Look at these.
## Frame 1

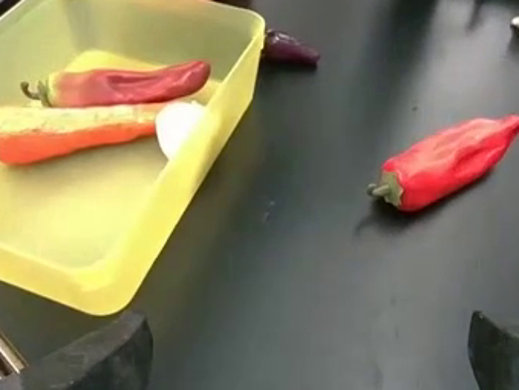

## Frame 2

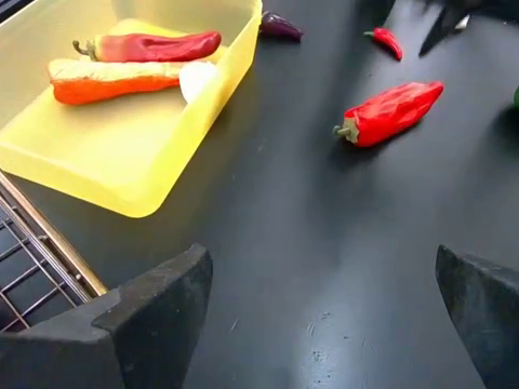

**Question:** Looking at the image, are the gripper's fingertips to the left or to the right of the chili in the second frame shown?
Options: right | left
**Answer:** right

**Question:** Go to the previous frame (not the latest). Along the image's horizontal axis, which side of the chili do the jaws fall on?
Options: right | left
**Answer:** right

